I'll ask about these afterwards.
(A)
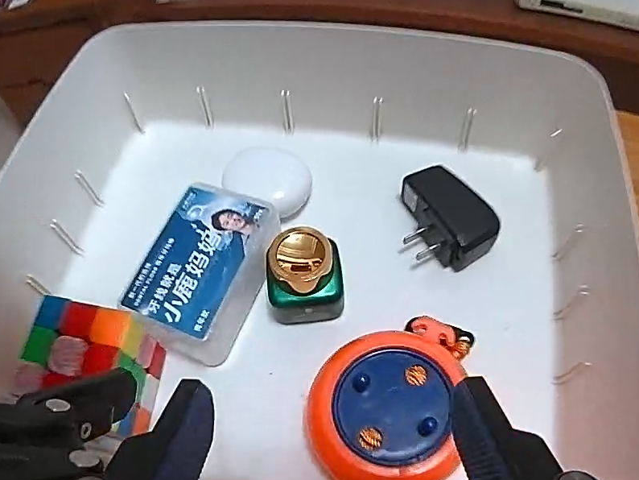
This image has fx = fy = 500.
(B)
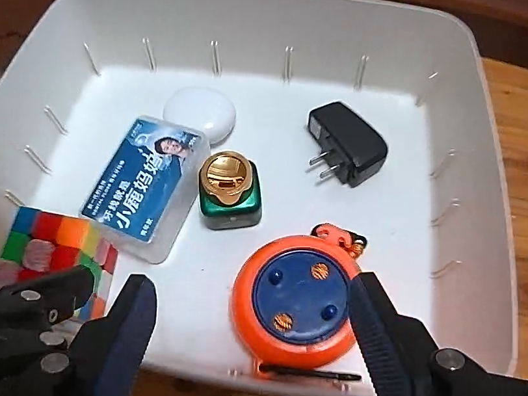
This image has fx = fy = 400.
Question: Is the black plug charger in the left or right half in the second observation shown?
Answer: right

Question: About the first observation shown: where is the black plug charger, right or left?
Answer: right

